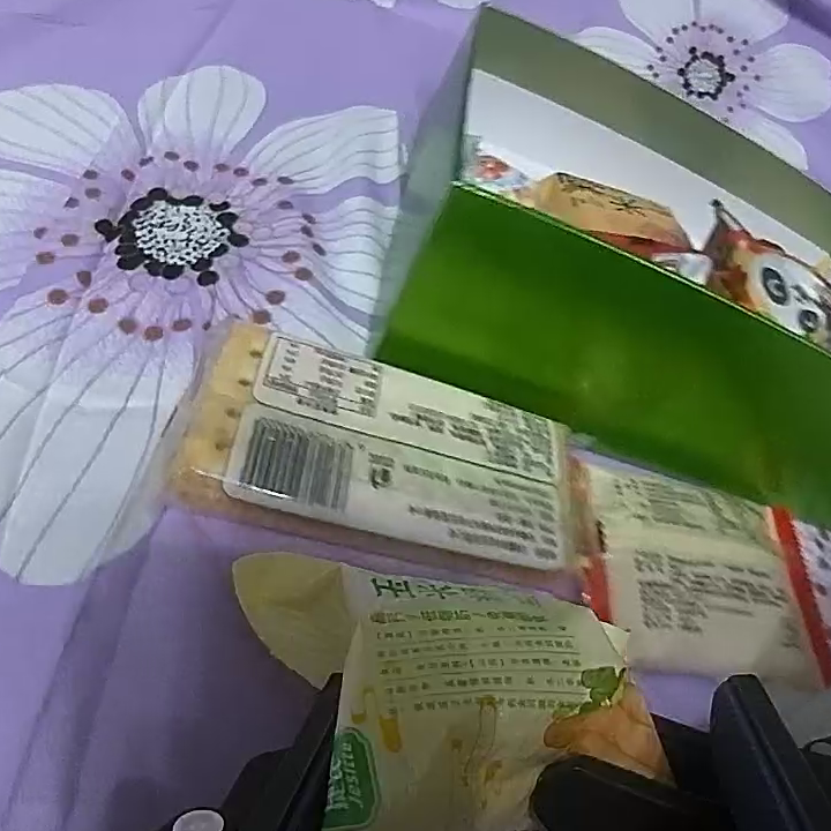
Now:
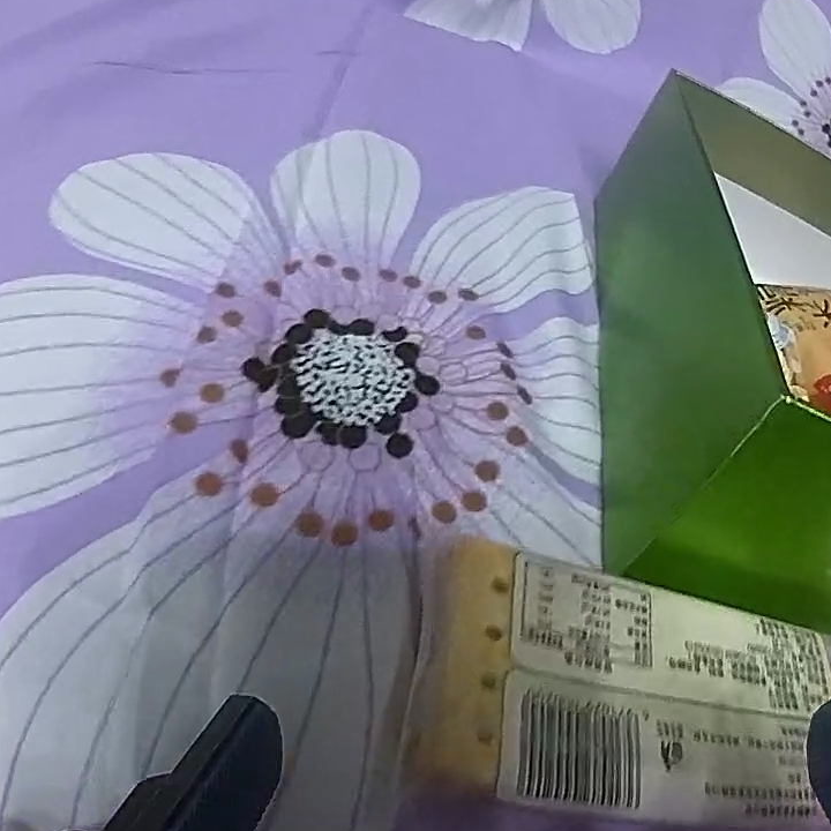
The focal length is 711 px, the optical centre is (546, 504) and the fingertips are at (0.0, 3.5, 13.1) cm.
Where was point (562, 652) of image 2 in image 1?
[295, 396]
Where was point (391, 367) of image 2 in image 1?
[212, 227]
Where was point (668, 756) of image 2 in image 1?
[376, 478]
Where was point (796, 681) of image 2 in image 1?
[519, 448]
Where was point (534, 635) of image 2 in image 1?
[274, 383]
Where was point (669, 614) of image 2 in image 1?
[399, 384]
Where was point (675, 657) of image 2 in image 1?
[398, 413]
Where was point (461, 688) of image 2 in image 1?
[209, 415]
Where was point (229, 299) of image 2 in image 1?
[92, 180]
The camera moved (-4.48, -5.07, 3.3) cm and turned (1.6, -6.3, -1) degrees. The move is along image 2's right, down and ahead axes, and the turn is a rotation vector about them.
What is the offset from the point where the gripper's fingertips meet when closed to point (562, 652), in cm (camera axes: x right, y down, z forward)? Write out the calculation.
In image 1: (295, 396)
Lens distortion: small
With the camera's turn undone = (295, 396) rotated by (-1.6, 6.3, 1) degrees = (382, 416)
Parallax in y = 416 - 652 = -236 px
Pixels from centre = 416 - 504 = -88 px
Depth = (focal length * move down - pixels from centre * move ahead) / parallax = (711 * (-5.07) - (-88) * 3.3) / (-236) = (-3604.77 - (-290.4)) / (-236) = -3314.37 / (-236) = 14.0 cm
Right of the camera = (x - centre x) * depth / focal length = (562 - 546) * 14.0 / 711 = 0.3 cm
Down from the camera = (y - centre y) * depth / focal length = (652 - 504) * 14.0 / 711 = 2.9 cm
Offset = (right, down, depth) - fingertips = (0.3, 2.9, 14.0) - (0.0, 3.5, 13.1) = (0.3, -0.6, 0.9) cm
Between the fingers? maybe
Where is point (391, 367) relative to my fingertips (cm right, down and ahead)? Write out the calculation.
In image 1: (212, 227)
Lens distortion: too large to triangulate
Depth ≈ 18.4 cm
Right of the camera ≈ -4.1 cm
Down from the camera ≈ -3.7 cm
Offset = (right, down, depth) - fingertips = (-4.1, -3.7, 18.4) - (0.0, 3.5, 13.1) = (-4.1, -7.2, 5.3) cm
Between the fingers? no
